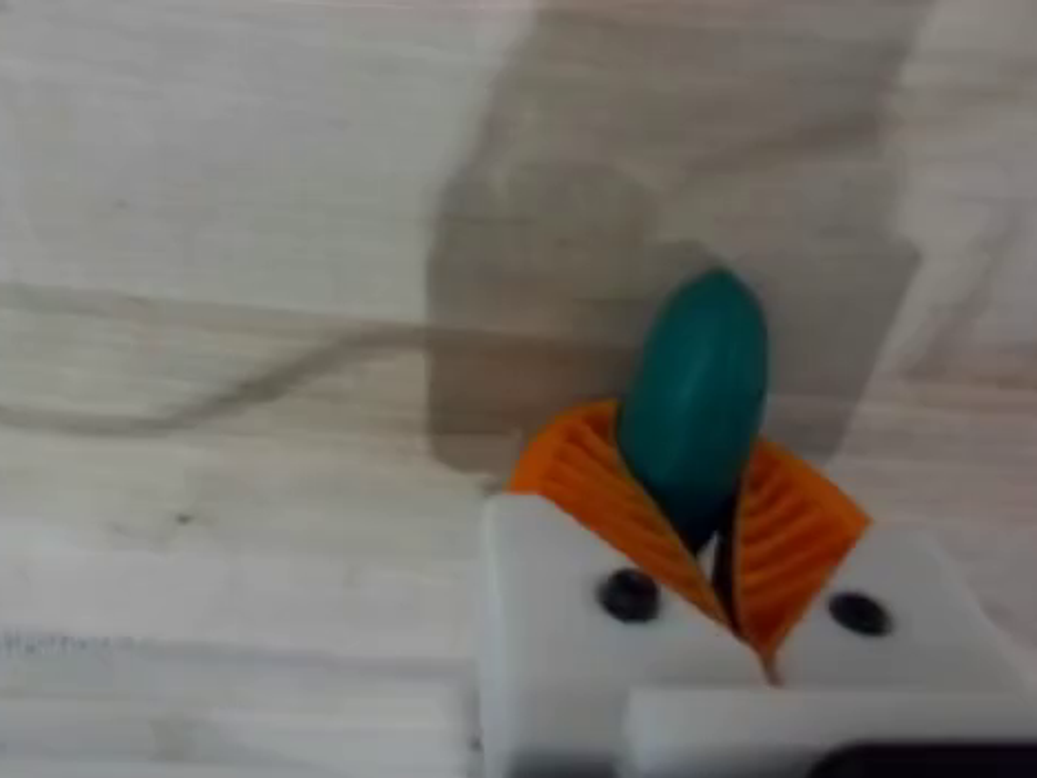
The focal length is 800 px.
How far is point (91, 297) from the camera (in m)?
0.177
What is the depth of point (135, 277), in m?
0.174
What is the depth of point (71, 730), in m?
0.306
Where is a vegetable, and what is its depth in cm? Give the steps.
Position in the image: (699, 385)
Edges: (629, 383), (759, 427)
Size in the image = √((759 - 629)² + (427 - 383)²) = 137 px
Physical size ≈ 3.0 cm
Distance = focal length · physical size / size in the image = 800 · 3.0 / 137 = 17.5 cm
